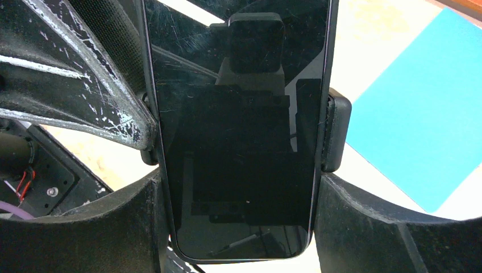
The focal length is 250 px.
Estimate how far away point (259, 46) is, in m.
0.09
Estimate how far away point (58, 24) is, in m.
0.08
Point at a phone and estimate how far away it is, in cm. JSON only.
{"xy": [241, 52], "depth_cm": 9.4}
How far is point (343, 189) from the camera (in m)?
0.10
